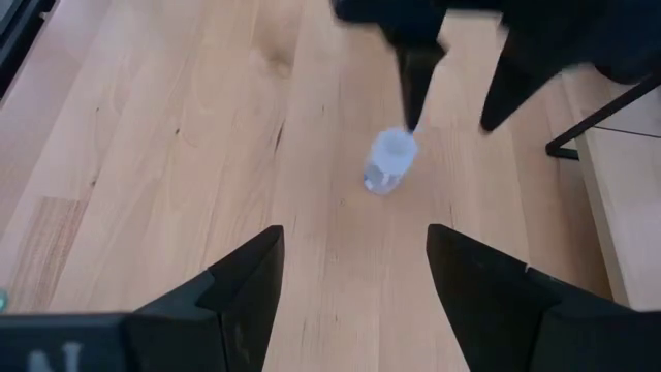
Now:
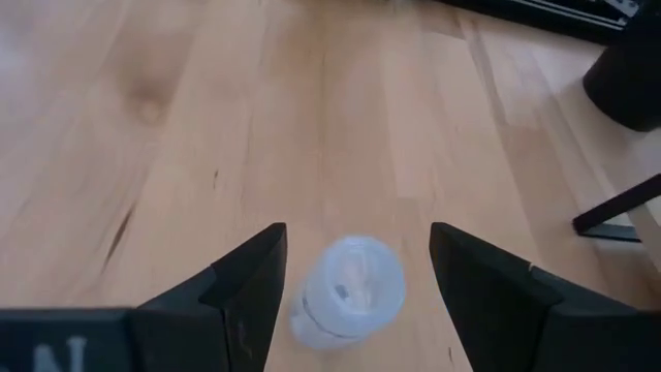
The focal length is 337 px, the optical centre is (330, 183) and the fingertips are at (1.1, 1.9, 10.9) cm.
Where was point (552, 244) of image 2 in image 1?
[528, 162]
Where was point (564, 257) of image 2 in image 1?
[533, 169]
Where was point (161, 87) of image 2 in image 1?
[286, 53]
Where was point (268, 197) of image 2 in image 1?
[353, 123]
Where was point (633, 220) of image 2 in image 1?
[577, 145]
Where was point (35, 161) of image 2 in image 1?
[230, 99]
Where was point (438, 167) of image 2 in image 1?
[456, 107]
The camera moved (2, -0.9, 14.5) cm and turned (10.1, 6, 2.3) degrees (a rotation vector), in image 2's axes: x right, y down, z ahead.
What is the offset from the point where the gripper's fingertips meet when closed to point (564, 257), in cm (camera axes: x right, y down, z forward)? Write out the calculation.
Match in image 1: (533, 169)
Lens distortion: small
Corrected for the turn = (533, 169) rotated by (-10.1, -6, -2.3) degrees = (489, 221)
Disparity in x = 489 - 564 = -75 px
Pixels from centre = 489 - 330 = 159 px
Depth = (focal length * move right - pixels from centre * move ahead) / disparity = (337 * 2 - 159 * 14.5) / (-75) = (674 - 2305.5) / (-75) = -1631.5 / (-75) = 21.8 cm
Right of the camera: about 15.3 cm
Down from the camera: about 4.9 cm
Offset = (right, down, depth) - fingertips = (15.3, 4.9, 21.8) - (1.1, 1.9, 10.9) = (14.2, 3.0, 10.9) cm
Is that point where the fingertips would close? no
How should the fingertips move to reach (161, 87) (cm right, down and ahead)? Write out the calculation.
Match in image 1: (286, 53)
Lens distortion: small
Corrected for the turn = (286, 53) rotated by (-10.1, -6, -2.3) degrees = (249, 118)
Disparity in x = 249 - 161 = 88 px
Pixels from centre = 249 - 330 = -81 px
Depth = (focal length * move right - pixels from centre * move ahead) / disparity = (337 * 2 - (-81) * 14.5) / 88 = (674 - (-1174.5)) / 88 = 1848.5 / 88 = 21.0 cm
Right of the camera = (x - centre x) * depth / focal length = (161 - 330) * 21.0 / 337 = -10.5 cm
Down from the camera = (y - centre y) * depth / focal length = (87 - 183) * 21.0 / 337 = -6.0 cm
Offset = (right, down, depth) - fingertips = (-10.5, -6.0, 21.0) - (1.1, 1.9, 10.9) = (-11.6, -7.9, 10.1) cm
Is that point where the fingertips would close? no
